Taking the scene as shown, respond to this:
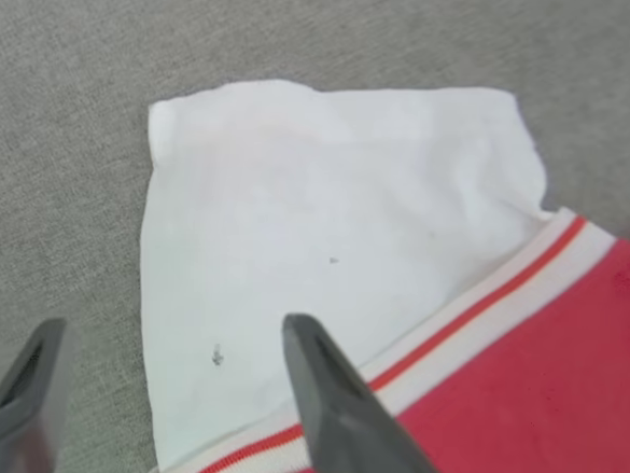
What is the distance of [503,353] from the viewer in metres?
0.20

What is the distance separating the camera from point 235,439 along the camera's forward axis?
0.583 feet

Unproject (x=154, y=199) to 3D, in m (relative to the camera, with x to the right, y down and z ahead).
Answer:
(-0.060, -0.014, 0.195)

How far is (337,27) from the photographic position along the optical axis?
226 millimetres

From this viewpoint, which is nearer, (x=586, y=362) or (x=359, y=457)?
(x=359, y=457)

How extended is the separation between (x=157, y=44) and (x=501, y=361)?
0.18 meters

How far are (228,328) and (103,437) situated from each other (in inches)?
2.30

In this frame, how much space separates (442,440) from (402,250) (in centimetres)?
6.5

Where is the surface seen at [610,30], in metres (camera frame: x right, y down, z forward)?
(0.114, -0.081, 0.241)

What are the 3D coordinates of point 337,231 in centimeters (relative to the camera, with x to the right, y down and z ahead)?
(0.7, -0.2, 20.2)

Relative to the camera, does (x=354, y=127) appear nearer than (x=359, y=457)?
No

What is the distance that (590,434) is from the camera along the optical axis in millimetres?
199

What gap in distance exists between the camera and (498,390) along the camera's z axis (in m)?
0.20

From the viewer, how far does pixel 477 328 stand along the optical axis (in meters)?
0.20

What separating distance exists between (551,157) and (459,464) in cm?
11.6

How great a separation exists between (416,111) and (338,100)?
29 millimetres

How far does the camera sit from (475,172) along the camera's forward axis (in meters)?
0.21

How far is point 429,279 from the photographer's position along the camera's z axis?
202 millimetres

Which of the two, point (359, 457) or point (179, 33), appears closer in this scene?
point (359, 457)

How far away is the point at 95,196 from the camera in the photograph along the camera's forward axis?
7.57 inches

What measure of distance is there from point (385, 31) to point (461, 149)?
0.06m
